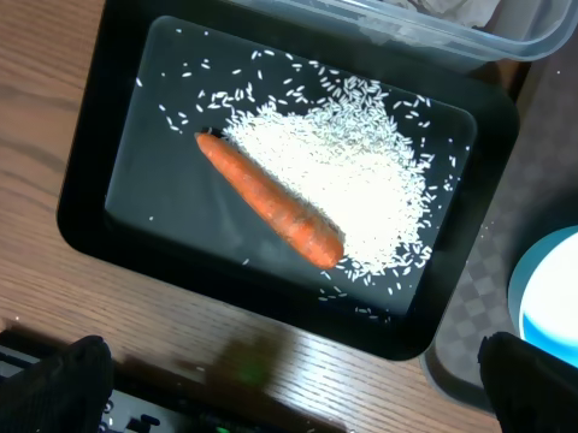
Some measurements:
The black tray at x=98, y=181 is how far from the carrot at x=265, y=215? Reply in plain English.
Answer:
The estimated distance from the black tray at x=98, y=181 to the carrot at x=265, y=215 is 0.131 m.
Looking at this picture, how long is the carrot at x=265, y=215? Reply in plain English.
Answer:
The overall length of the carrot at x=265, y=215 works out to 0.134 m.
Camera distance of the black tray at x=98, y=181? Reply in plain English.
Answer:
Measured from the camera, the black tray at x=98, y=181 is 0.292 m away.
